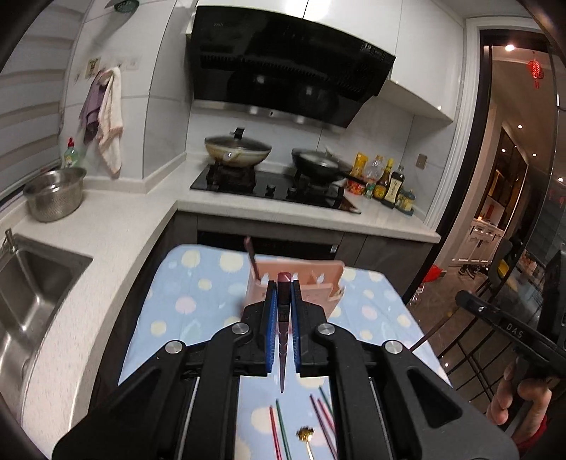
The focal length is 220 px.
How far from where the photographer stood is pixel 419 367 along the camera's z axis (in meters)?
0.051

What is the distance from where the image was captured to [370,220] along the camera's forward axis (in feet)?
3.044

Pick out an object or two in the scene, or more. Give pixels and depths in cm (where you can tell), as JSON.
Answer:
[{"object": "pink utensil basket", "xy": [329, 283]}, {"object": "gold spoon", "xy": [306, 435]}, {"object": "blue spotted tablecloth", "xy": [184, 301], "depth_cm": 41.1}, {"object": "dark red chopstick", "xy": [282, 340]}, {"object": "thin chopstick", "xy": [430, 334]}]

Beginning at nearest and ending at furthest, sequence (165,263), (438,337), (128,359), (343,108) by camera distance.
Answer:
(128,359) < (165,263) < (343,108) < (438,337)

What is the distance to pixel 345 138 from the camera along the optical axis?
124.9 cm

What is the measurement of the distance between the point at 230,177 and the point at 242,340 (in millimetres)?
950

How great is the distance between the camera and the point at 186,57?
2.220 ft

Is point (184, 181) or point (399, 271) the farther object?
point (399, 271)

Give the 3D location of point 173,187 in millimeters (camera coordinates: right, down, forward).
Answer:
(-435, -166, 773)

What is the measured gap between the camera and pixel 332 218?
33.23 inches

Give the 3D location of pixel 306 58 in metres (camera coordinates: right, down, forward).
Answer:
(0.097, -0.729, 0.714)

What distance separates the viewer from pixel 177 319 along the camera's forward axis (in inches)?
14.33

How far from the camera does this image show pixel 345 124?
111.8cm

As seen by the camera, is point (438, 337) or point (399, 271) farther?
point (438, 337)

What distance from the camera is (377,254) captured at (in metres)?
0.980

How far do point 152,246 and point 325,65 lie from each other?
0.955 meters

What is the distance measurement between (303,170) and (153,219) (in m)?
0.705

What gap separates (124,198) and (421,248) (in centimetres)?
138.9
